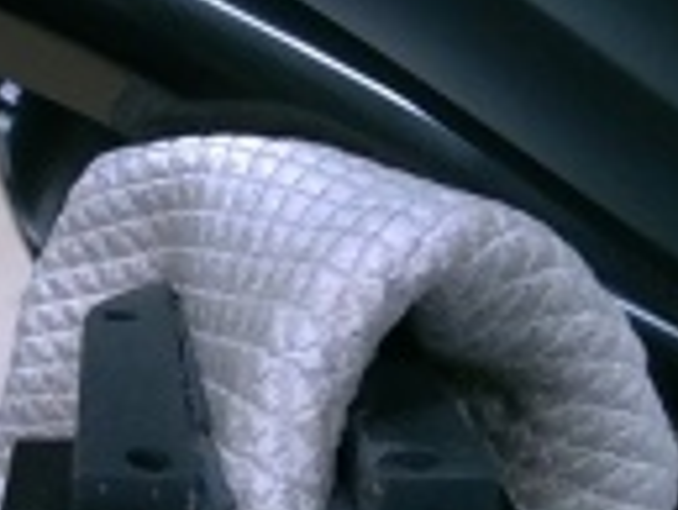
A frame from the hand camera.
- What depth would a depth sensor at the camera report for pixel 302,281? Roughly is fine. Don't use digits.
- Ninety millimetres
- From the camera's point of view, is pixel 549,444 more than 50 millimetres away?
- Yes
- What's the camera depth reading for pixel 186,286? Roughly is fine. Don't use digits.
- One hundred four millimetres
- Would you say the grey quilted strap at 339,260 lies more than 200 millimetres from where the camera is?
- No
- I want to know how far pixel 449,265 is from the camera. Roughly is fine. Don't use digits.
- Ninety-one millimetres
